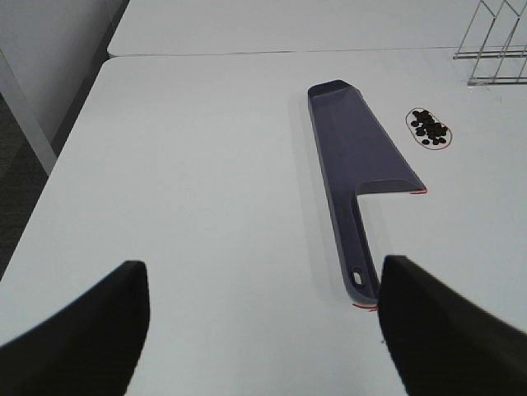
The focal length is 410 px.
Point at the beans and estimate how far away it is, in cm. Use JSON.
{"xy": [430, 129], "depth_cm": 52.9}
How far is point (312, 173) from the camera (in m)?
0.486
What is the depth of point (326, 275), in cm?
39.8
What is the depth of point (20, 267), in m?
0.415
